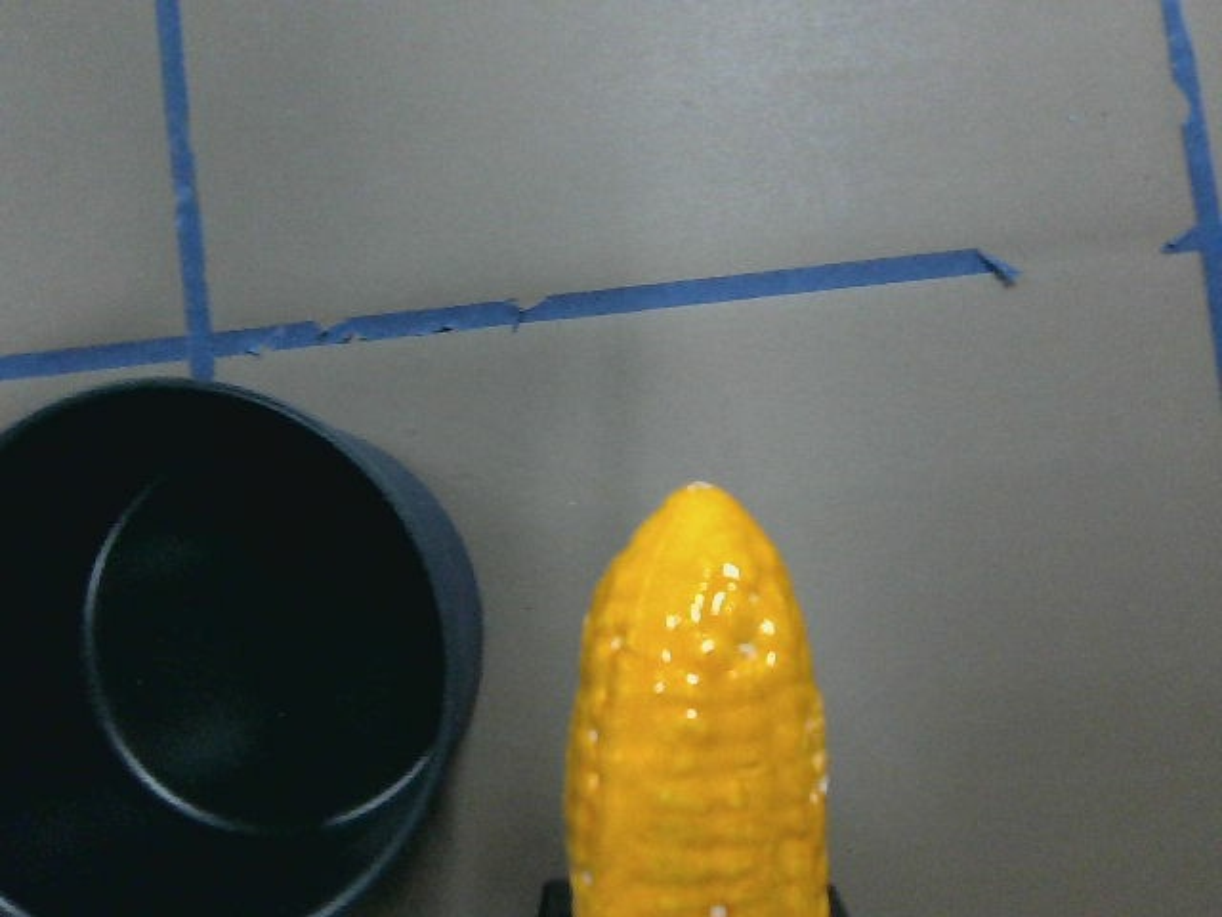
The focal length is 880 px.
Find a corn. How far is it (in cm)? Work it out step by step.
Position in the image: (703, 726)
Opposite edges: (575, 699), (821, 699)
Size in the image = 821 − 575 = 246 px
Real size ≈ 5.1 cm
Distance from the camera = focal length × real size / size in the image = 880 × 5.1 / 246 = 18.2 cm
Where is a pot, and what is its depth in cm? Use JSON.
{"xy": [209, 650], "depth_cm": 34.8}
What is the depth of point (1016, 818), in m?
0.337
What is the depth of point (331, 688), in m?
0.346
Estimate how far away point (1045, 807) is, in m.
0.336
